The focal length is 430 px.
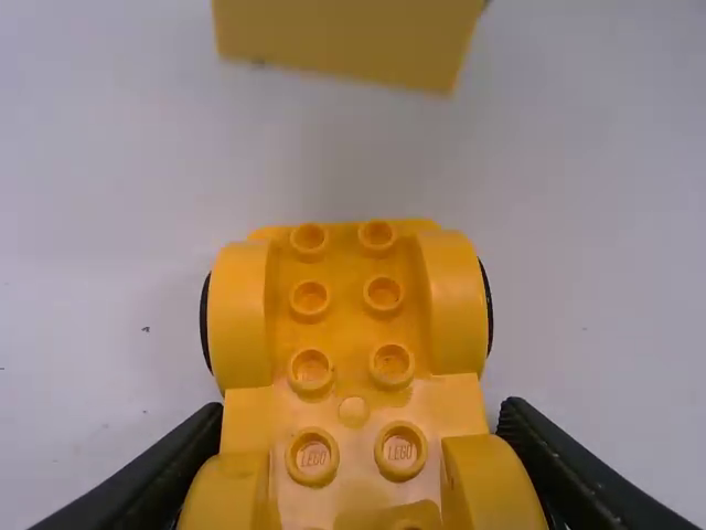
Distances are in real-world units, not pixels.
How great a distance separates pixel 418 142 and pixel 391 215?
3.4 cm

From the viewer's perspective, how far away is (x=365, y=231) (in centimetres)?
9.6

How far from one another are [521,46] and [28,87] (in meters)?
0.200

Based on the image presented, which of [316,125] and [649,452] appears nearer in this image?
[649,452]

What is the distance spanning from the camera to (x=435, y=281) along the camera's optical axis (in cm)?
8.1

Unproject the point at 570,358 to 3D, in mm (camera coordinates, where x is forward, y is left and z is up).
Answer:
(112, -54, -23)

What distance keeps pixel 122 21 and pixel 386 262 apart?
7.20 inches

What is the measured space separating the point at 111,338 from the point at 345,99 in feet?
0.372

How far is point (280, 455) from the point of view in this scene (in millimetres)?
73

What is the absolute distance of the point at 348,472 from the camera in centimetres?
7.3

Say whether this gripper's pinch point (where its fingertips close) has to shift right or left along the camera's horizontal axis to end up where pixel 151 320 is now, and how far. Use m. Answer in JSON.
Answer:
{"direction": "left", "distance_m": 0.058}

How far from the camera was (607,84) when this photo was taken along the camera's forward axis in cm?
17.0

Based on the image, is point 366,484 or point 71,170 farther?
point 71,170

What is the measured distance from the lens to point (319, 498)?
0.070m

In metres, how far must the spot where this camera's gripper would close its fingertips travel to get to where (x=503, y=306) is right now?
0.052

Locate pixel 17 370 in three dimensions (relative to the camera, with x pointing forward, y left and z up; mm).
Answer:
(109, 88, -26)

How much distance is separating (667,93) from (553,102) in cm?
4.7

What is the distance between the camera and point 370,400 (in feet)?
0.259

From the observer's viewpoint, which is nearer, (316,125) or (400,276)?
(400,276)

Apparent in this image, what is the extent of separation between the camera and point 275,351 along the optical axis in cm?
8.4

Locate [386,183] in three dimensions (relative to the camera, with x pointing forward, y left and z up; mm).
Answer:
(142, -8, 28)

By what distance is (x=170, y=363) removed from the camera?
0.111 metres

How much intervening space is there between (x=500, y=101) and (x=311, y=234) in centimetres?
10.8

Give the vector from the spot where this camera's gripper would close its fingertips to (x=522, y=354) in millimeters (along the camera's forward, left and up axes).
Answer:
(18, -41, 12)

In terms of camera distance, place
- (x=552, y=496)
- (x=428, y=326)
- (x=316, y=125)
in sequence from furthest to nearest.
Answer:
(x=316, y=125)
(x=428, y=326)
(x=552, y=496)

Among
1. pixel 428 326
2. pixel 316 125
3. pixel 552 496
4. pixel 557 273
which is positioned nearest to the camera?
pixel 552 496

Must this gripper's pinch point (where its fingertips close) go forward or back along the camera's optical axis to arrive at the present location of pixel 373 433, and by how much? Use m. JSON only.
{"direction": "back", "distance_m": 0.019}
